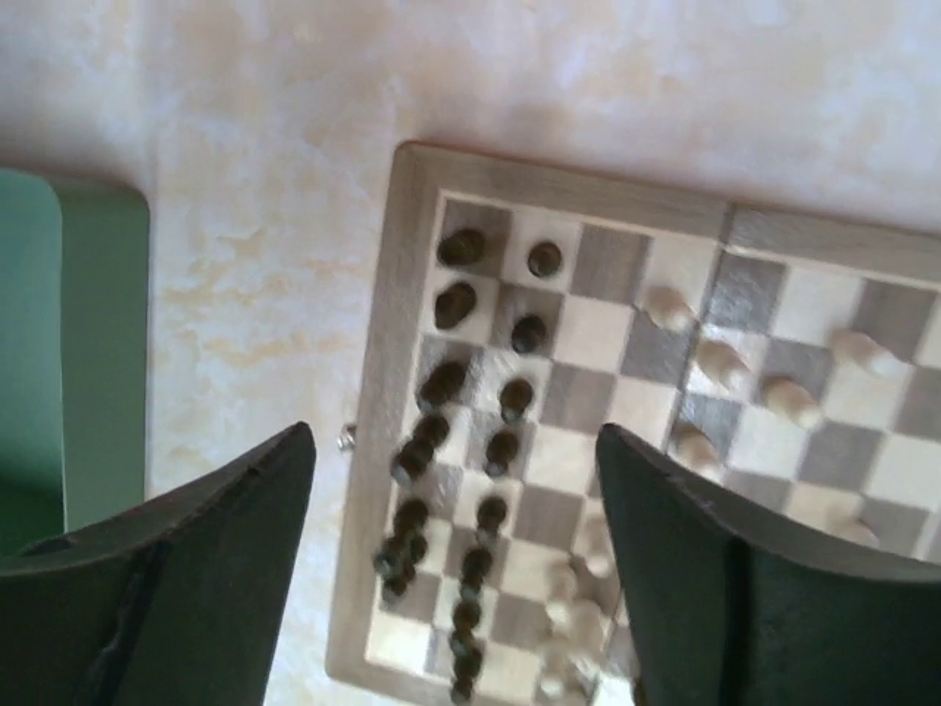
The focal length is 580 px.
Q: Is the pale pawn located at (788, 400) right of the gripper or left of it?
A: right
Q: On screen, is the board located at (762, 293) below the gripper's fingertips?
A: no
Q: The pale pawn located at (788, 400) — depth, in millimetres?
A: 234 mm
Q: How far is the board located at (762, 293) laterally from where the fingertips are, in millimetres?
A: 126 mm right
